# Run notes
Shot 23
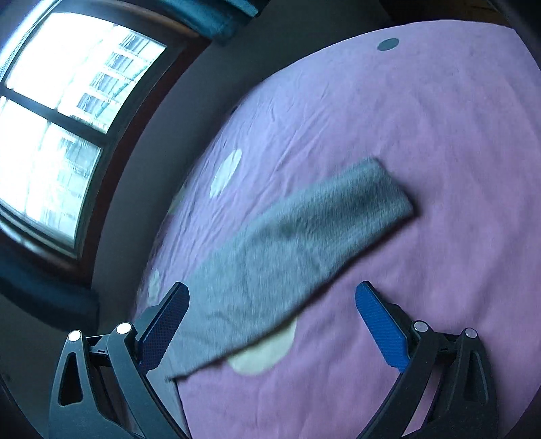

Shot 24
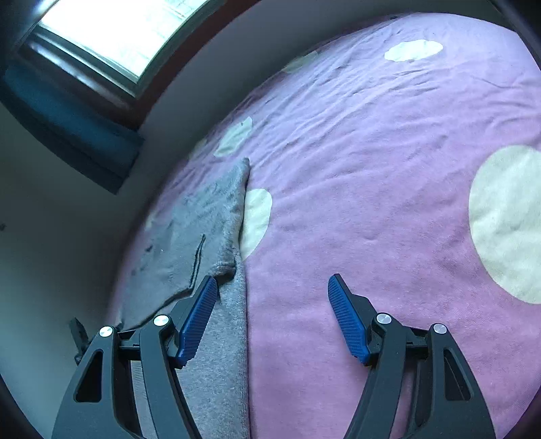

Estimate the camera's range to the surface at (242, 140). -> Estimated at 35.0 centimetres.
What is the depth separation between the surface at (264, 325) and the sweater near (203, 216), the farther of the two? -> My estimate is 14.2 centimetres.
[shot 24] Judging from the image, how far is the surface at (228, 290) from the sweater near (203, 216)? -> About 14.2 centimetres.
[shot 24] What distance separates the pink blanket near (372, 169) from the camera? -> Around 13.8 centimetres.
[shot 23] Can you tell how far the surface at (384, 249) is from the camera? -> Roughly 11.8 centimetres from the viewpoint.
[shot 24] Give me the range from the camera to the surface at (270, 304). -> Close to 14.0 centimetres.
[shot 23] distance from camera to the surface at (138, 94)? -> I'd estimate 55.8 centimetres.
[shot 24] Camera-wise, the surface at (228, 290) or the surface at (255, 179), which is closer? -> I'd say the surface at (228, 290).
